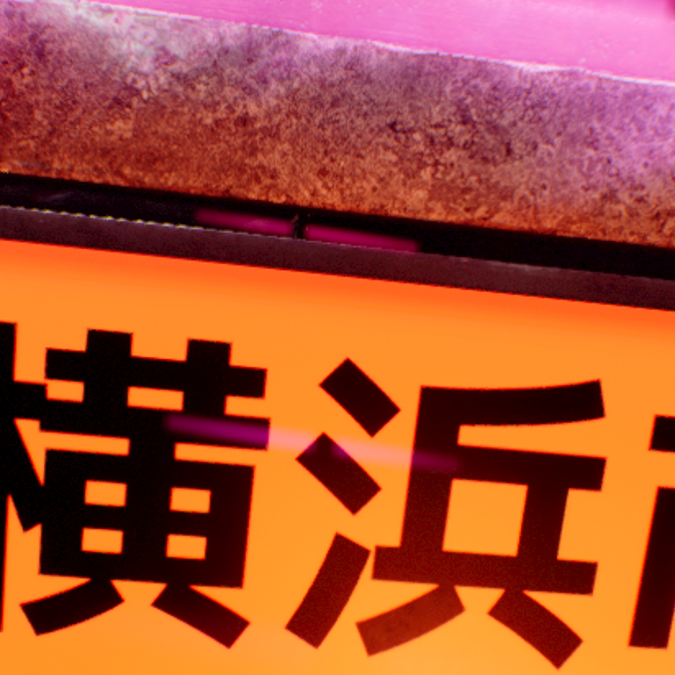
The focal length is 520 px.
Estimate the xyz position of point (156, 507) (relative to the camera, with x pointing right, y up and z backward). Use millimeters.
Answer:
(-478, -444, -1363)

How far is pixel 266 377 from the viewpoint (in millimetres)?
1345

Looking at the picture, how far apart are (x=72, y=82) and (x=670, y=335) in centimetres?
162

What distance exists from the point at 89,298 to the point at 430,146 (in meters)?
0.91

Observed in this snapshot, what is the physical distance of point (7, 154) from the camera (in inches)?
45.4

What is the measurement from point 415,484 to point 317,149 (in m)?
0.90

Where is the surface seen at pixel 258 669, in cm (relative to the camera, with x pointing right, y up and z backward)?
(-22, -91, -146)

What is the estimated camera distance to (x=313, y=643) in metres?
1.46

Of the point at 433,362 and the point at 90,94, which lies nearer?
the point at 90,94

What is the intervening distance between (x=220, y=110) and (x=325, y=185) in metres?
0.30

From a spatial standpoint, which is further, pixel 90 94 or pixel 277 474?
pixel 277 474

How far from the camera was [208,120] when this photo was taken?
1.19 m

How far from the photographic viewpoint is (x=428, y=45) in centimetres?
172

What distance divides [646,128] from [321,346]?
0.95m

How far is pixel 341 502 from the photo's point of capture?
1414 millimetres

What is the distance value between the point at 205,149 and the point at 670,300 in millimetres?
1253

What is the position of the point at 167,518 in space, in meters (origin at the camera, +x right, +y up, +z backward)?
(-0.45, -0.48, -1.37)

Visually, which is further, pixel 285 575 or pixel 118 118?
pixel 285 575

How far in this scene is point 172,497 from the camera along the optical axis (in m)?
1.36

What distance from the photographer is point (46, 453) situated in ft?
4.31

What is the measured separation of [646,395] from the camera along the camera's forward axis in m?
1.46
